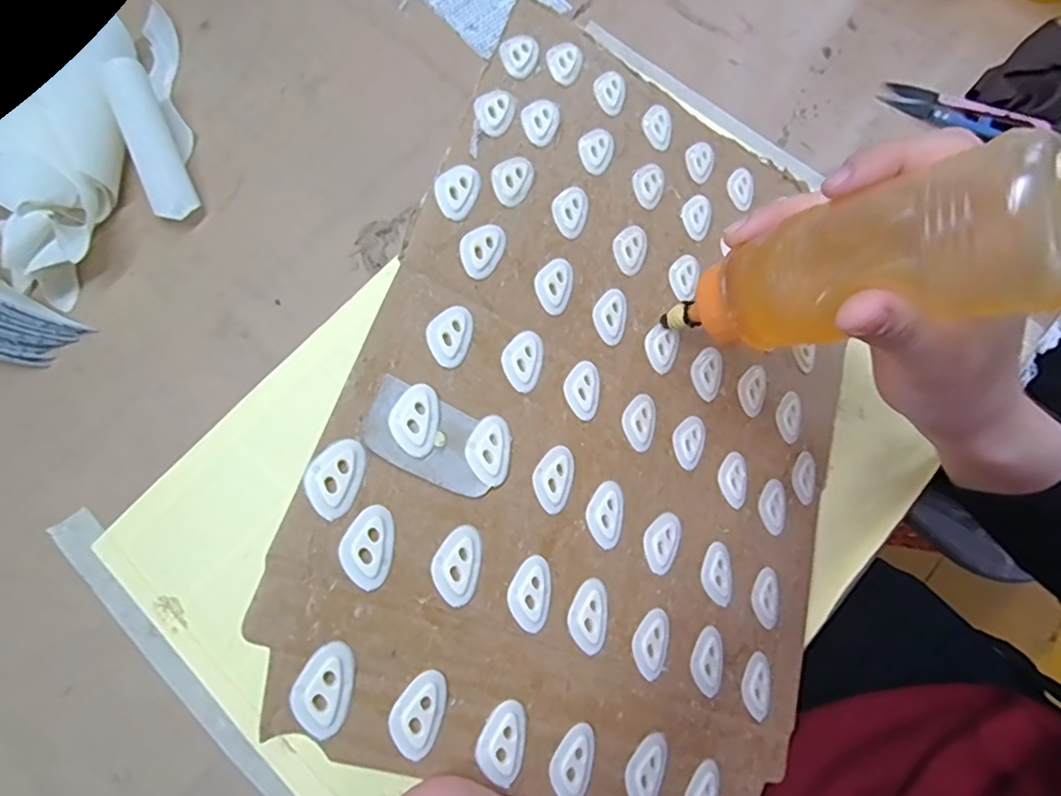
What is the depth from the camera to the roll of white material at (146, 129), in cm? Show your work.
Edges: (116, 58), (182, 220)
Real size parallel to the image plane: about 10.9 cm
Size in the image = sqrt((182 - 116)^2 + (220 - 58)^2) = 175 px
Focal length: about 590 px
Distance = focal length * real size / size in the image = 590 * 10.9 / 175 = 36.7 cm
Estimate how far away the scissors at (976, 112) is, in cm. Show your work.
Edges: (884, 86), (1060, 133)
Real size parallel to the image plane: about 11.5 cm
Size in the image = sqrt((1060 - 884)^2 + (133 - 86)^2) = 182 px
Distance = focal length * real size / size in the image = 590 * 11.5 / 182 = 37.3 cm
